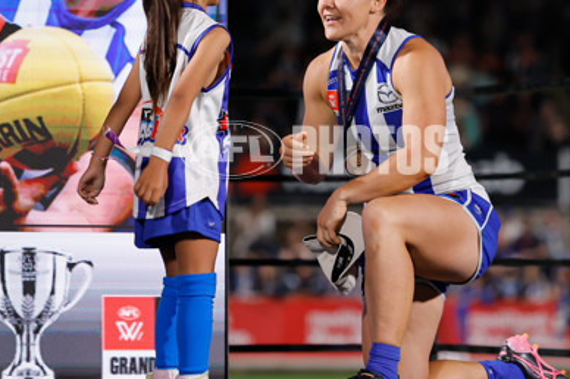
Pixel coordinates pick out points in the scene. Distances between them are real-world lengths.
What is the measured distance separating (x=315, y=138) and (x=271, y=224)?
49.5ft

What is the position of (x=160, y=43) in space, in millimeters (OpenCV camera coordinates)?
(-372, -438, 6858)

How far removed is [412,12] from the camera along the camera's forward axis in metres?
32.5

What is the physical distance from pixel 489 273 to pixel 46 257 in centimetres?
1134

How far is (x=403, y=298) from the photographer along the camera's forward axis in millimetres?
6631

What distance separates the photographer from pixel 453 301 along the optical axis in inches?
726

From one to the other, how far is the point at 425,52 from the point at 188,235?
97 cm

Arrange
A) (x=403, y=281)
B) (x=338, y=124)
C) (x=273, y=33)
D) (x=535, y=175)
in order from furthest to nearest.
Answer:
(x=273, y=33) → (x=535, y=175) → (x=338, y=124) → (x=403, y=281)

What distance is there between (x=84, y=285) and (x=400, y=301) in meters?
2.36

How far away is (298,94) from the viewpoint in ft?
35.5

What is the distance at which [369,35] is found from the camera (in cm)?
739

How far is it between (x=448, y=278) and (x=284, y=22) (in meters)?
25.5

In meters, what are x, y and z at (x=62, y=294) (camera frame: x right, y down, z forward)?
(-0.84, 0.40, 8.68)

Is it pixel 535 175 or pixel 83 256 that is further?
pixel 535 175

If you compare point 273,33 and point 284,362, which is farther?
point 273,33

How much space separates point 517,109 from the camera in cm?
2661

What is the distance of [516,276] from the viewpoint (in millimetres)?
21068

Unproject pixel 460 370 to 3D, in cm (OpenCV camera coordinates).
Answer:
(54, 56, 702)

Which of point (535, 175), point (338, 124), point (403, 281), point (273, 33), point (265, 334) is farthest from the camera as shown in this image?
point (273, 33)

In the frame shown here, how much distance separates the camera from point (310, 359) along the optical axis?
64.2 feet

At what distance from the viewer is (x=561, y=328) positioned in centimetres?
1898

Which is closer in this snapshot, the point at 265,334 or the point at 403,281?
the point at 403,281

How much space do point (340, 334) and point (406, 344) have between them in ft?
40.8
